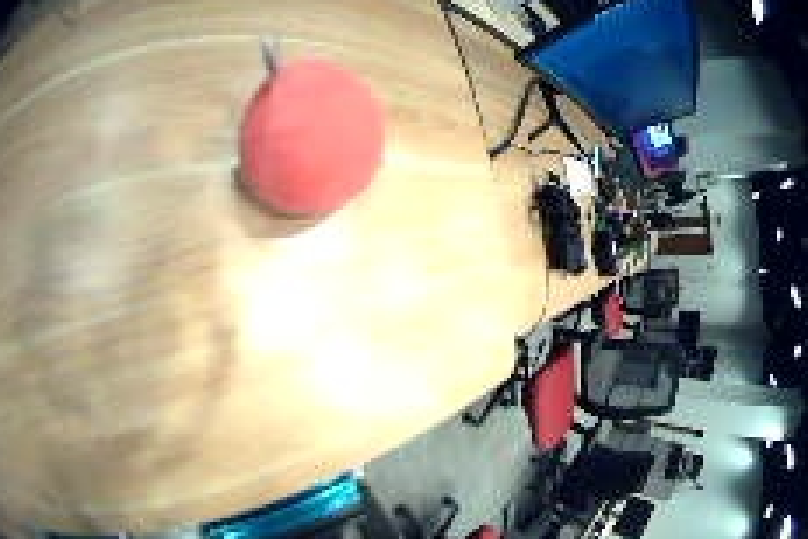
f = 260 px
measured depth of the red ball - 14.9 centimetres
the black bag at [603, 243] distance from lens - 70.2 centimetres
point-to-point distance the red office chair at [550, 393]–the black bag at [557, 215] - 84.6 centimetres
